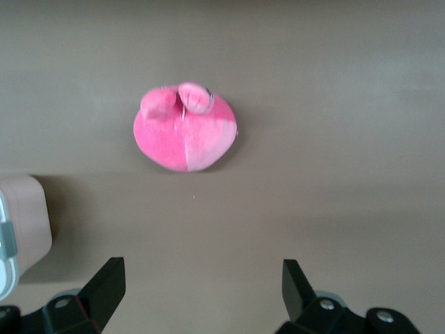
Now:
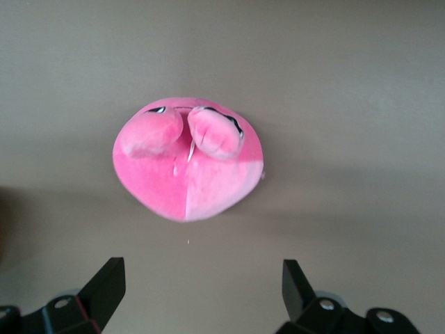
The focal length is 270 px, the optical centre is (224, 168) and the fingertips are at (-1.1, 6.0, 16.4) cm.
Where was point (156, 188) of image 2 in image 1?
[165, 143]
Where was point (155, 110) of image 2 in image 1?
[159, 87]
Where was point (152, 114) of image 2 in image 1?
[157, 88]
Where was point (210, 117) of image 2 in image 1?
[190, 86]
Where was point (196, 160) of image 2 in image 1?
[187, 119]
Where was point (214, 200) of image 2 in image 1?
[203, 147]
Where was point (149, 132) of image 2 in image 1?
[157, 98]
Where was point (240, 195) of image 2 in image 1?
[222, 146]
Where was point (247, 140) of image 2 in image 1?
[220, 106]
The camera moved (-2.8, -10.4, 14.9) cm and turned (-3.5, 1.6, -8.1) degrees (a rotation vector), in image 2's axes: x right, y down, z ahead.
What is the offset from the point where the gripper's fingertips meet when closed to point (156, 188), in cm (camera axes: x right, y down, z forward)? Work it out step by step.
Same point in image 1: (165, 143)
Lens distortion: small
With the camera's turn undone = (165, 143) rotated by (3.5, -1.6, 8.1) degrees = (162, 117)
Disparity in y = 117 - 188 = -71 px
Pixels from centre = 117 - 168 = -51 px
Depth = (focal length * move down - pixels from centre * move ahead) / disparity = (270 * (-10.4) - (-51) * 14.9) / (-71) = (-2808 - (-759.9)) / (-71) = -2048.1 / (-71) = 28.8 cm
Right of the camera = (x - centre x) * depth / focal length = (156 - 224) * 28.8 / 270 = -7.3 cm
Down from the camera = (y - centre y) * depth / focal length = (188 - 168) * 28.8 / 270 = 2.1 cm
Offset = (right, down, depth) - fingertips = (-7.3, 2.1, 28.8) - (-1.1, 6.0, 16.4) = (-6.2, -3.9, 12.4) cm
Between the fingers? no
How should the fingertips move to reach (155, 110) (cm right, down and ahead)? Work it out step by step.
Same point in image 1: (159, 87)
Lens distortion: small
With the camera's turn undone = (159, 87) rotated by (3.5, -1.6, 8.1) degrees = (163, 59)
Disparity in y = 59 - 110 = -51 px
Pixels from centre = 59 - 168 = -109 px
Depth = (focal length * move down - pixels from centre * move ahead) / disparity = (270 * (-10.4) - (-109) * 14.9) / (-51) = (-2808 - (-1624.1)) / (-51) = -1183.9 / (-51) = 23.2 cm
Right of the camera = (x - centre x) * depth / focal length = (155 - 224) * 23.2 / 270 = -5.9 cm
Down from the camera = (y - centre y) * depth / focal length = (110 - 168) * 23.2 / 270 = -5.0 cm
Offset = (right, down, depth) - fingertips = (-5.9, -5.0, 23.2) - (-1.1, 6.0, 16.4) = (-4.8, -11.0, 6.8) cm
Between the fingers? no
